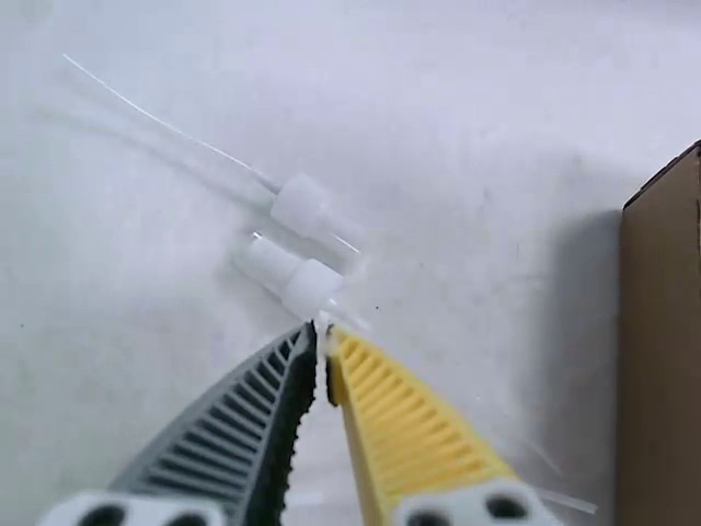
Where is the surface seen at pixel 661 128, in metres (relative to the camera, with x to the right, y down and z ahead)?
(0.164, -0.074, 0.263)

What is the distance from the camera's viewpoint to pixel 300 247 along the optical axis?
0.726 ft

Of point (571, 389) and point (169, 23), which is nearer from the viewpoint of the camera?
point (571, 389)

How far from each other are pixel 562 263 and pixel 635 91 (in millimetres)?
120

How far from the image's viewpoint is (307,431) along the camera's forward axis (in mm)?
189

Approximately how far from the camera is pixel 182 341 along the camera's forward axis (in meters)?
0.199

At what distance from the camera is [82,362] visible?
193 millimetres

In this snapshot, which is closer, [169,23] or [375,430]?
[375,430]

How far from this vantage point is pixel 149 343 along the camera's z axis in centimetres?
19.8

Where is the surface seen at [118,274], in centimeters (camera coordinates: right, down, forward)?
(-9.9, 0.3, 21.1)

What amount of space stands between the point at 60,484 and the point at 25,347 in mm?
56

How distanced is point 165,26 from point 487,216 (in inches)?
8.14

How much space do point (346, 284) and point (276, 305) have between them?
1.24 inches

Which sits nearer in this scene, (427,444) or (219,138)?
(427,444)

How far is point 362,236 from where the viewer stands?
0.226 m

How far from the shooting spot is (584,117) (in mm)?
266

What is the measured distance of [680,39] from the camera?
289 mm

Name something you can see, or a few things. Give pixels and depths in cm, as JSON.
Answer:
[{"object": "tabletop", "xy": [493, 132], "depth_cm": 25.7}]
